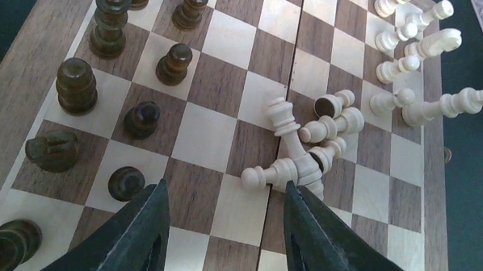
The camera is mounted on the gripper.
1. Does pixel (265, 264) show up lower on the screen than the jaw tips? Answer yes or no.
Yes.
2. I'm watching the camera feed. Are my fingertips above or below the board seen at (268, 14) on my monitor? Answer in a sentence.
In the frame, the fingertips are below the board seen at (268, 14).
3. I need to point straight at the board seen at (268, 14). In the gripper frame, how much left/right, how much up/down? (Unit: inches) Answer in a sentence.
The sideways and vertical offset from the gripper's axis to the board seen at (268, 14) is 1.0 in to the right and 1.1 in up.
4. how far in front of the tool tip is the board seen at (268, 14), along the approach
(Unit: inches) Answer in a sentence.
Ignoring sideways offset, the board seen at (268, 14) is ahead of the fingertips along the gripper's pointing direction by 5.4 in.
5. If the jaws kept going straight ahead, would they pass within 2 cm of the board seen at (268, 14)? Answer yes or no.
No
